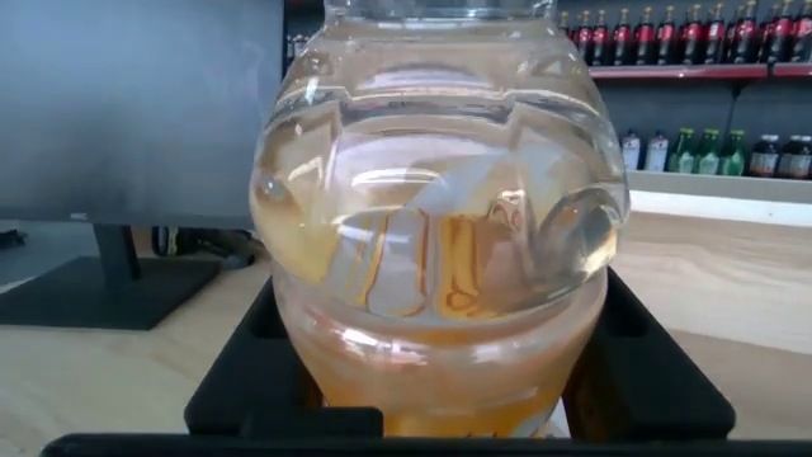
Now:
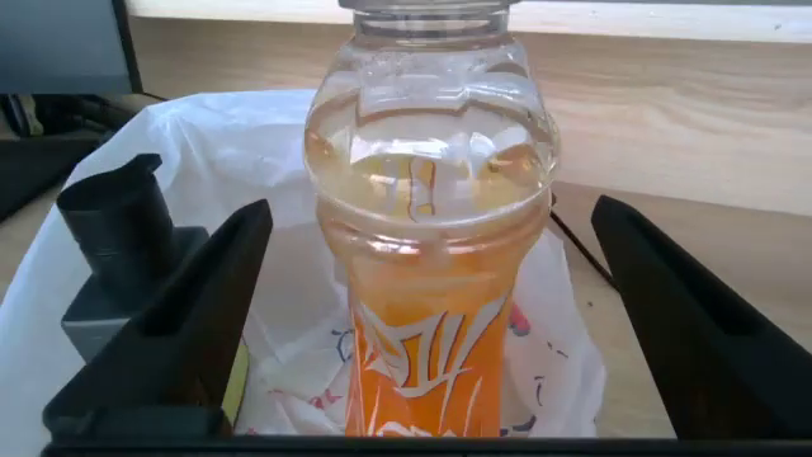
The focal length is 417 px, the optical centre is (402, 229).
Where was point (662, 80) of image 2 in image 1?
[691, 239]
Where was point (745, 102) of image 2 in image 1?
[763, 259]
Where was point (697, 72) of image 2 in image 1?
[718, 235]
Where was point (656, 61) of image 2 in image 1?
[684, 225]
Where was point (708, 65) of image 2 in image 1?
[726, 230]
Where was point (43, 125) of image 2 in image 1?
[178, 247]
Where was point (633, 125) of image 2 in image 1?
[671, 273]
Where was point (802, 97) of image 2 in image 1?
[810, 258]
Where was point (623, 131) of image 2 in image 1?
[663, 278]
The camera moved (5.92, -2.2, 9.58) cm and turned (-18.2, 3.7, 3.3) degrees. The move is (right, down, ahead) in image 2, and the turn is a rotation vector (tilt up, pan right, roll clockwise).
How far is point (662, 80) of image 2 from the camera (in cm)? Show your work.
In image 1: (691, 239)
Lens distortion: small
Without the rotation = (691, 239) rotated by (18.2, -3.7, -3.3) degrees = (662, 89)
Disparity in y = 89 − 80 = 9 px, too small to triangulate
Estimated depth ≈ 37.3 cm
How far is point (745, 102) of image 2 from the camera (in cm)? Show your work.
In image 1: (763, 259)
Lens distortion: small
Without the rotation = (763, 259) rotated by (18.2, -3.7, -3.3) degrees = (727, 106)
Disparity in x = 727 − 745 = -18 px
Pixels from centre = 727 − 402 = 325 px
Depth = (focal length × move right − pixels from centre × move ahead) ÷ disparity = (417 × 5.92 − 325 × 9.58) ÷ (-18) = (2468.64 − 3113.5) ÷ (-18) = -644.86 ÷ (-18) = 35.8 cm
